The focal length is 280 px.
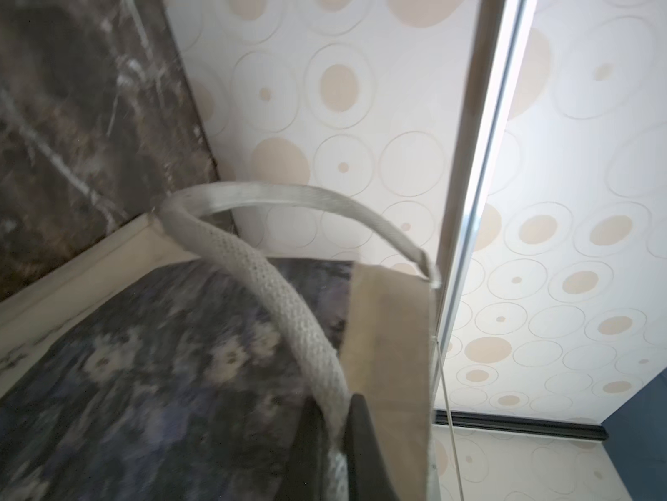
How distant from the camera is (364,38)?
14.45 inches

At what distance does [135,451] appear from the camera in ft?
0.38

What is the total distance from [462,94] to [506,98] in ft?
0.19

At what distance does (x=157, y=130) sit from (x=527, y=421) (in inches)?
44.98

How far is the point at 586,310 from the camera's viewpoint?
0.58 metres

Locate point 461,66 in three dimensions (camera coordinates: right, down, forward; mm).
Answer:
(170, -228, 372)

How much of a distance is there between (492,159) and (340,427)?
42.9cm

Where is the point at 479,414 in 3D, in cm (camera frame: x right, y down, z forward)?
(45.7, 47.9, 87.7)

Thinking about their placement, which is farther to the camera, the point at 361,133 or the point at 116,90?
the point at 361,133

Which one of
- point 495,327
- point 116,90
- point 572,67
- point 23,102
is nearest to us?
point 23,102

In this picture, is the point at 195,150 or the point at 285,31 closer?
the point at 285,31

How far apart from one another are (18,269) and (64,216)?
0.05 metres

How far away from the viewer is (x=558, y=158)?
0.42m

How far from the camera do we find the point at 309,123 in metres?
0.44

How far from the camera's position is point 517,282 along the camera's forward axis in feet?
1.84

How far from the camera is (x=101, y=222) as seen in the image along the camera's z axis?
0.27 meters

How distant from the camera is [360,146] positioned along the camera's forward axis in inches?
17.82

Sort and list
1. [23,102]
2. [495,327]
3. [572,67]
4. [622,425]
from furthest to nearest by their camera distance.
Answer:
[622,425]
[495,327]
[572,67]
[23,102]

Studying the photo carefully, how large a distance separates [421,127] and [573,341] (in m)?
0.59

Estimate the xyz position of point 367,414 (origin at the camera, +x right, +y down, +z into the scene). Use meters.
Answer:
(0.009, 0.043, 0.078)

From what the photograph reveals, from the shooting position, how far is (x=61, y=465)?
0.11 m

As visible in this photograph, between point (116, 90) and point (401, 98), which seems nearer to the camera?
point (116, 90)

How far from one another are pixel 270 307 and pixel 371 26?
1.313 ft
